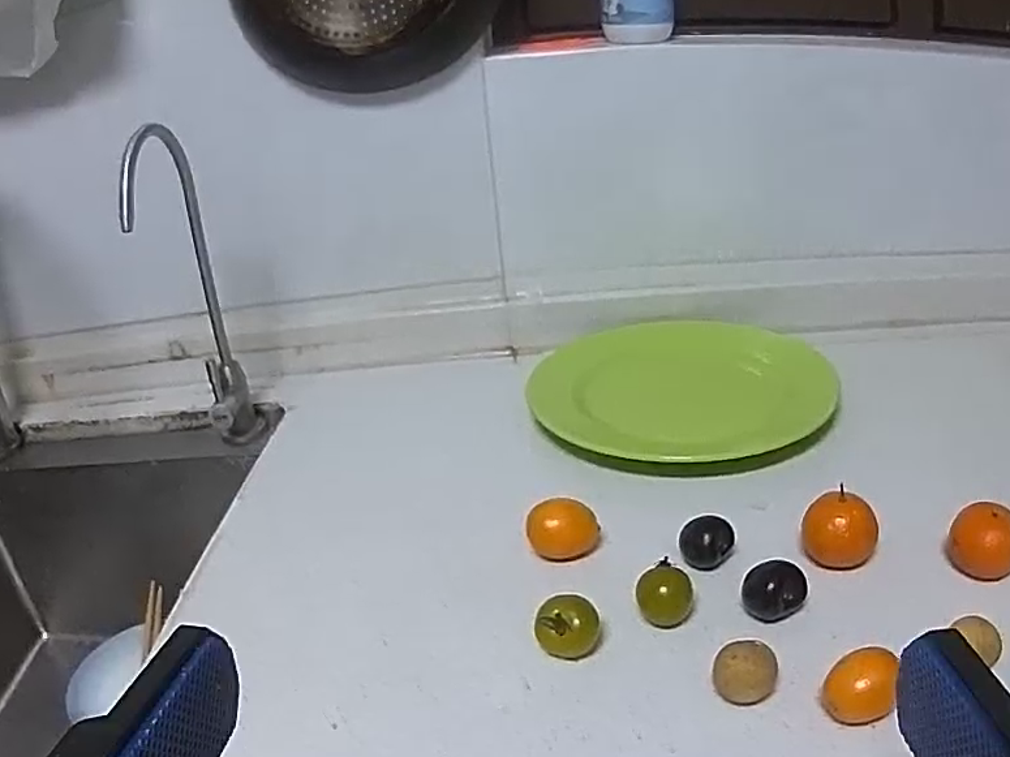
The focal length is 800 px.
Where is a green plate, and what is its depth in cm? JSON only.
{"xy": [688, 395], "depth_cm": 57.4}
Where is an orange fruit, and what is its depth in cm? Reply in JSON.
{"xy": [984, 542], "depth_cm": 35.8}
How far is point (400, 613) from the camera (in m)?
0.390
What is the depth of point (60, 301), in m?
0.656
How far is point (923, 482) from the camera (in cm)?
45.4
